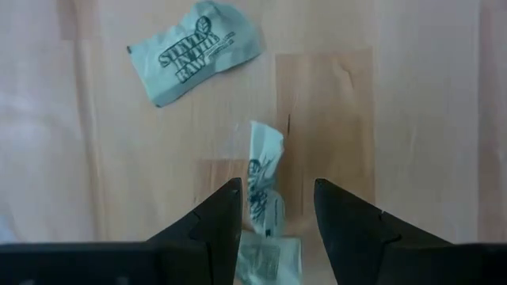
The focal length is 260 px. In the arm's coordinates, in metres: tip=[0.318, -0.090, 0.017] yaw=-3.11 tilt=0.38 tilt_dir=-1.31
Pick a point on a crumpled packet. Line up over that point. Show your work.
Crumpled packet: pixel (265, 178)
Going straight down, the gripper lands at: (279, 186)
Error right in the image ≈ -0.006 m
Error up in the image ≈ 0.004 m
Image right, in the arm's axes = (cos(yaw), sin(yaw)) = (cos(-3.11), sin(-3.11)) = (-1.000, -0.032)
Image up, in the arm's axes = (-sin(yaw), cos(yaw)) = (0.032, -1.000)
Move = error right × image right + error up × image up = -0.006 × (-1.000, -0.032) + 0.004 × (0.032, -1.000) = (0.006, -0.004) m
New position = tip + move = (0.318, -0.090) + (0.006, -0.004) = (0.324, -0.094) m
Length of the move = √(0.006² + (-0.004)²) = 0.007 m
Already lined up (within 0.02 m)? 0.007 < 0.02, so yes
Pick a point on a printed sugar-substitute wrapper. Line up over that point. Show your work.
Printed sugar-substitute wrapper: pixel (194, 51)
Going straight down, the gripper lands at: (279, 186)
Error right in the image ≈ -0.039 m
Error up in the image ≈ 0.062 m
Image right, in the arm's axes = (cos(yaw), sin(yaw)) = (cos(-3.11), sin(-3.11)) = (-1.000, -0.032)
Image up, in the arm's axes = (-sin(yaw), cos(yaw)) = (0.032, -1.000)
Move = error right × image right + error up × image up = -0.039 × (-1.000, -0.032) + 0.062 × (0.032, -1.000) = (0.041, -0.061) m
New position = tip + move = (0.318, -0.090) + (0.041, -0.061) = (0.359, -0.151) m
Length of the move = √(0.041² + (-0.061)²) = 0.073 m
Already lined up (within 0.02 m)? 0.073 ≥ 0.02, so no
